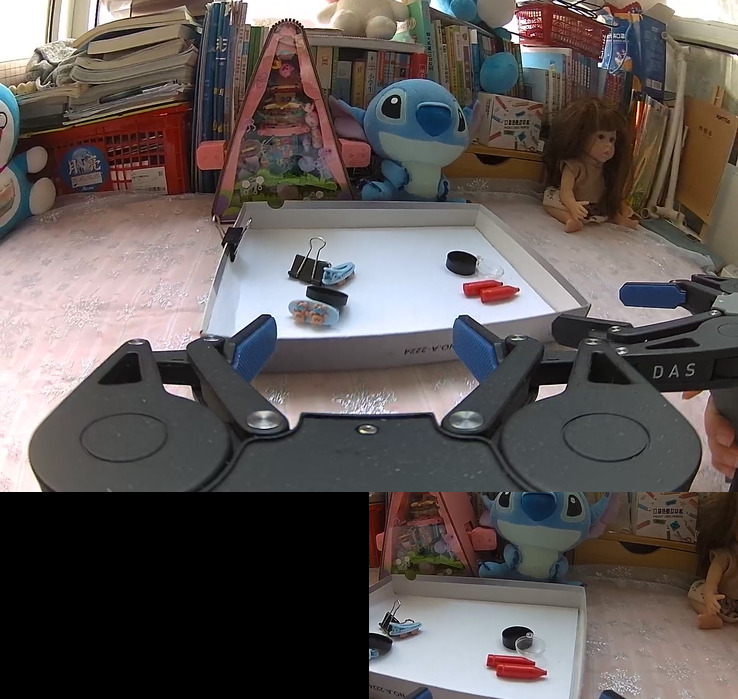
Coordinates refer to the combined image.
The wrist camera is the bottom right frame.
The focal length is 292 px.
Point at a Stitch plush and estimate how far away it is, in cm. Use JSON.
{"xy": [538, 525], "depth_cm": 38.3}
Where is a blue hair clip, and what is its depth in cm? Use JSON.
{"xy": [406, 627], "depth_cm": 32.2}
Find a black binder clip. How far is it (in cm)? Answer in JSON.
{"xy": [389, 618], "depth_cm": 33.2}
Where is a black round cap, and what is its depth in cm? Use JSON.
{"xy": [377, 643], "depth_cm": 28.8}
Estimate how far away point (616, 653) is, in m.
0.305
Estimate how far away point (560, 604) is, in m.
0.394
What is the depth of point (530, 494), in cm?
36.8
